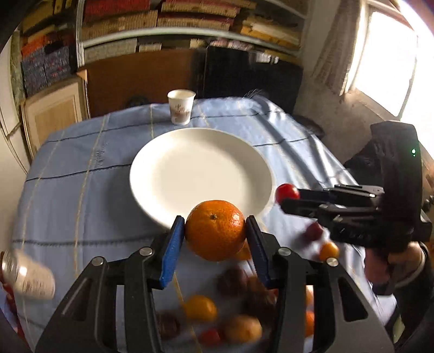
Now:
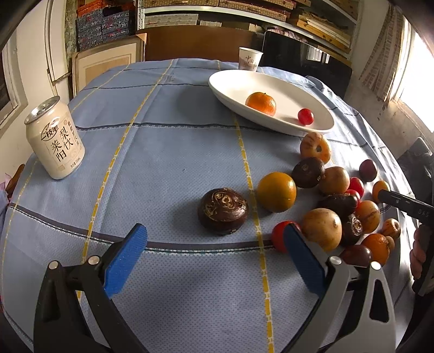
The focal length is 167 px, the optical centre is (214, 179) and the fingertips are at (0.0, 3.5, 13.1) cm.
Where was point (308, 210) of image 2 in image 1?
[232, 312]
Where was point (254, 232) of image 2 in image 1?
[189, 335]
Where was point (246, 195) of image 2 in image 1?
[178, 311]
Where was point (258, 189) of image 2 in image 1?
[187, 307]
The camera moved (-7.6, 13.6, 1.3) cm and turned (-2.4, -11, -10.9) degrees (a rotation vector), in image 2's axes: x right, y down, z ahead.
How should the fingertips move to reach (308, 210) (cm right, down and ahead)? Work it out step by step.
Same point in image 1: (232, 312)
Lens distortion: too large to triangulate
Depth ≈ 16.1 cm
Right of the camera ≈ 10.3 cm
Down from the camera ≈ 3.5 cm
From the fingertips = (right, down, depth) - fingertips = (10.3, 3.5, 16.1) - (0.0, 3.5, 13.1) = (10.3, 0.0, 3.0) cm
Between the fingers? no
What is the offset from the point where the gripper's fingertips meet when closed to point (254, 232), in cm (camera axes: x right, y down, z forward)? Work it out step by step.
Same point in image 1: (189, 335)
Lens distortion: too large to triangulate
Depth ≈ 14.2 cm
Right of the camera ≈ 3.5 cm
Down from the camera ≈ 4.8 cm
From the fingertips = (right, down, depth) - fingertips = (3.5, 4.8, 14.2) - (0.0, 3.5, 13.1) = (3.5, 1.3, 1.1) cm
Between the fingers? maybe
